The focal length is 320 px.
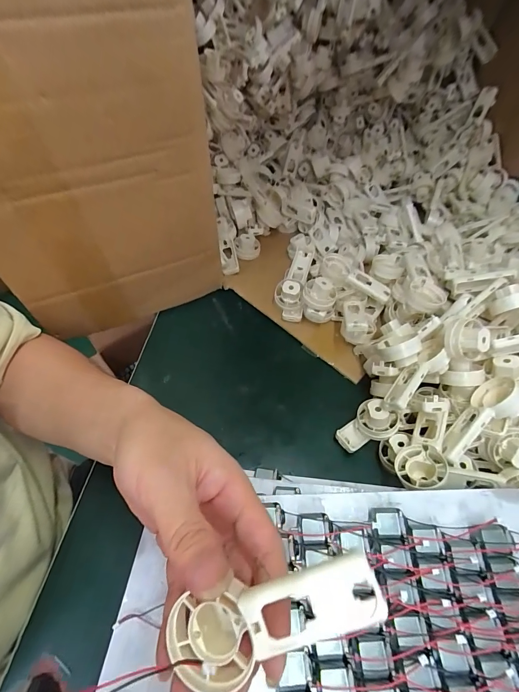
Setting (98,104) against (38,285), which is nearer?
(98,104)

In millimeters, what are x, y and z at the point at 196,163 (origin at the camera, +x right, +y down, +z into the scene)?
(-57, -166, 291)

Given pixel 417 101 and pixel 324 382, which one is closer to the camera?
pixel 324 382

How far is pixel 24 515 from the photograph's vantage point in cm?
29.5

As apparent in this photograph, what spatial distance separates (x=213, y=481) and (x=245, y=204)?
16.11 inches

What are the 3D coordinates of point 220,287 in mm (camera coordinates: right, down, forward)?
(-53, -80, 436)

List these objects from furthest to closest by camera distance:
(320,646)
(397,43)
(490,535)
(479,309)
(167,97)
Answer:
1. (397,43)
2. (479,309)
3. (167,97)
4. (490,535)
5. (320,646)

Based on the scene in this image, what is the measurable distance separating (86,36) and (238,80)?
389 mm

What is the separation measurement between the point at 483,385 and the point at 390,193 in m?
0.423

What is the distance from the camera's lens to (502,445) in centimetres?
29.2

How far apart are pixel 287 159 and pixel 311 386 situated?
429mm

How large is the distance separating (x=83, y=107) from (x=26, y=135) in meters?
0.045

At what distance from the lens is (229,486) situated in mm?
173

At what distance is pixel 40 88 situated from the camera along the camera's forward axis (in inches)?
8.38

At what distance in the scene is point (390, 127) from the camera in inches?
24.79

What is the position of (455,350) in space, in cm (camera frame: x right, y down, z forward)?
(18.4, 0.5, 30.1)

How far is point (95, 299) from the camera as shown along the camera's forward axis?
35.2 cm

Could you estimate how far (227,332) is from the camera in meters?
0.403

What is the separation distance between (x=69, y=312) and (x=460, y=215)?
598 mm

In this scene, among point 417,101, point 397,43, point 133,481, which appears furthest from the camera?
point 417,101

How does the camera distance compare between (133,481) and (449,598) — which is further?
(449,598)

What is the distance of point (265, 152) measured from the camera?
1.892 ft

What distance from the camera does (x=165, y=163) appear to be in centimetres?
27.8
